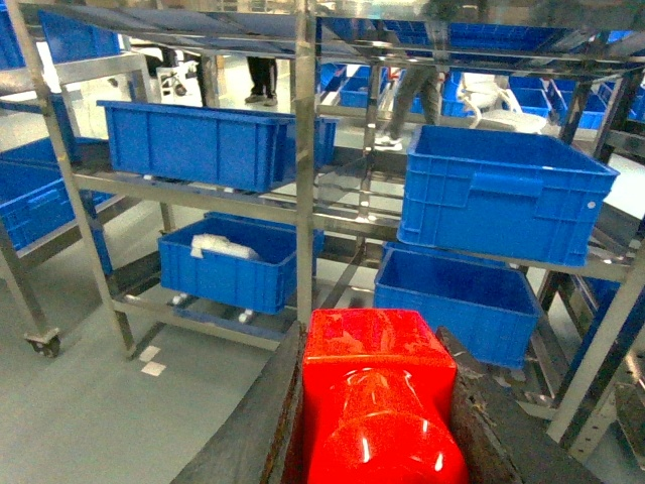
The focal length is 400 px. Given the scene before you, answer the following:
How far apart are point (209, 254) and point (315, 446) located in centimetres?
119.7

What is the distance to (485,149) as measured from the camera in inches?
40.48

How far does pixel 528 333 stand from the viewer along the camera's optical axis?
1035 millimetres

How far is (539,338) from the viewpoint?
122.0 cm

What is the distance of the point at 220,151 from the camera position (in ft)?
3.156

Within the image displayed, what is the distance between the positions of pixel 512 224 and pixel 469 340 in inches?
19.65

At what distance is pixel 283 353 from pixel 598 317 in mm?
964

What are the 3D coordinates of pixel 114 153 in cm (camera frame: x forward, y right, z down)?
(105.3, -55.8, -25.6)

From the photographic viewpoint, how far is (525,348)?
1055mm

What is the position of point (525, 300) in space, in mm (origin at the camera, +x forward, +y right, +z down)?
(1143, 558, 140)

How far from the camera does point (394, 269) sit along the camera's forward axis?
1.379 m

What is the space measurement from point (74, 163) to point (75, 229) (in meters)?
0.456

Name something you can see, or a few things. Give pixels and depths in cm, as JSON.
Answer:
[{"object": "red block", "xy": [375, 402], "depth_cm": 7.0}]

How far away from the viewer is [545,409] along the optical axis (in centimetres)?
97.8

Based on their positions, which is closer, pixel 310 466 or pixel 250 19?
pixel 310 466

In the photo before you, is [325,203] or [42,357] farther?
[42,357]

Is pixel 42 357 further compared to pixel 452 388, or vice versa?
pixel 42 357

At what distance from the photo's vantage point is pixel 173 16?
2.820 ft
